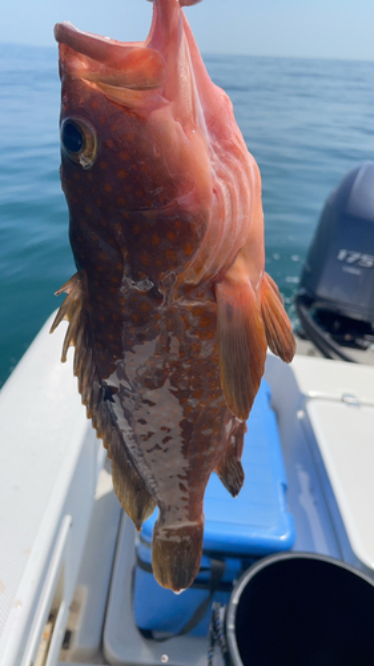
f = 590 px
Find the depth of the blue cooler. Measure in cm. Leave out the unit. Answer: 136.4
what is distance of the cooler lid to the camera
Measure in cm. Leave out the unit. Answer: 147.7
How far back from the lens is the spot at (x=214, y=156), in cm? Leave out the unit. Answer: 75.3
